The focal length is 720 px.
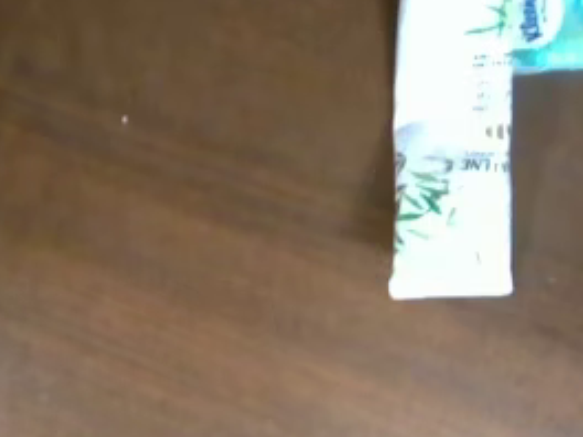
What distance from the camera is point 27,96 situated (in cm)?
36.4

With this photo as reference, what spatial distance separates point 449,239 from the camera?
1.159 feet

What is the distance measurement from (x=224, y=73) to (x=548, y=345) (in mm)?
224

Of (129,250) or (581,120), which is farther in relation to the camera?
(581,120)

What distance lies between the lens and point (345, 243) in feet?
1.259

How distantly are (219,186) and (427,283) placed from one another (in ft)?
0.378

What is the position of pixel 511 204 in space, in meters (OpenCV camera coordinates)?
(0.114, -0.007, 0.394)

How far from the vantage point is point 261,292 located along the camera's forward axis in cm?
37.9

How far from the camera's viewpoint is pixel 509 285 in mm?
369

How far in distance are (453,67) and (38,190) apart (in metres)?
0.215

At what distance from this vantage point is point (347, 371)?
38.4 centimetres

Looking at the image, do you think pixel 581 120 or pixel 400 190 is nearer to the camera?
pixel 400 190

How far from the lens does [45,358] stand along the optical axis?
0.365 meters

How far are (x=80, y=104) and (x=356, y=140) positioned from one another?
0.476 feet

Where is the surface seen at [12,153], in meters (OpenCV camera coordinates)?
(-0.146, -0.034, 0.363)

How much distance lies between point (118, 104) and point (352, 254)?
0.146 m

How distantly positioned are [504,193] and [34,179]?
0.771ft

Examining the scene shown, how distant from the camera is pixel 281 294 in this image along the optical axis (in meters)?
0.380

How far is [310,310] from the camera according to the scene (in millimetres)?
382

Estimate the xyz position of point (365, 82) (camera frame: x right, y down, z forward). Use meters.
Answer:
(0.037, -0.070, 0.385)

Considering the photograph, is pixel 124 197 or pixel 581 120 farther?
pixel 581 120
